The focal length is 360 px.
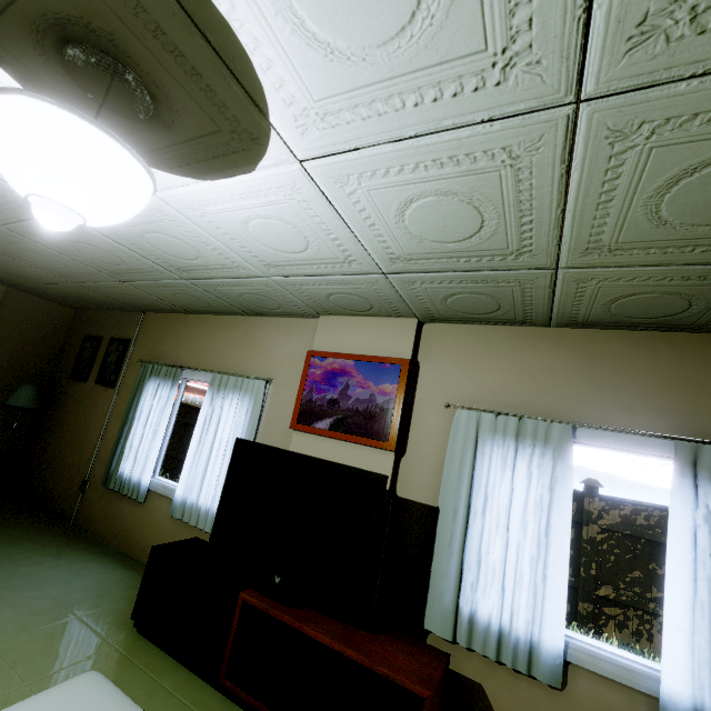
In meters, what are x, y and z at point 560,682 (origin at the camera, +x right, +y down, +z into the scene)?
(1.20, 1.91, 2.08)

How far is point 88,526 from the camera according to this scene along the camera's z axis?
14.0 ft

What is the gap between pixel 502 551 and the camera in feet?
7.73

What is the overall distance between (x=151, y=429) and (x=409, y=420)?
10.2 feet

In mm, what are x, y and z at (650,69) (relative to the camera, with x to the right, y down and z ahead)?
(761, -738, 917)

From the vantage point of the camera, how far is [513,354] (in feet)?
8.97

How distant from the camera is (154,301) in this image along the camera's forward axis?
4.29 m

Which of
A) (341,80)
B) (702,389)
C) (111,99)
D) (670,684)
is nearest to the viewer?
(341,80)

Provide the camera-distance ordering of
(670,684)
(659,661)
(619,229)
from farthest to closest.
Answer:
(659,661)
(670,684)
(619,229)

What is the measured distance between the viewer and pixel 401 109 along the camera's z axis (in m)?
1.17

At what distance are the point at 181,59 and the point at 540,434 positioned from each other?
8.93 feet

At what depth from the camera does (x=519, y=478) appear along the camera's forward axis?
245 centimetres

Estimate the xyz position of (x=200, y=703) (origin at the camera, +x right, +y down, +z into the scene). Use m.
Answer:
(-0.94, 2.11, 2.15)

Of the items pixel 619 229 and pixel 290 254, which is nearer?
pixel 619 229

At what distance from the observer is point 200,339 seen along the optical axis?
14.2ft

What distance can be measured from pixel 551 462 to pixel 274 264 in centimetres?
235

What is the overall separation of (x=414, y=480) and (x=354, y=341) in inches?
50.7

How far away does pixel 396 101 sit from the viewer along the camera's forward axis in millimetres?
1144

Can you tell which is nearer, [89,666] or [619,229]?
[619,229]

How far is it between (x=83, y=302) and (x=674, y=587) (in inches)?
271

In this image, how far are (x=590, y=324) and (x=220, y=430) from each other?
3454 mm

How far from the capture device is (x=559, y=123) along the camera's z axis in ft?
3.63

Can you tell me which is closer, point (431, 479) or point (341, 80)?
point (341, 80)
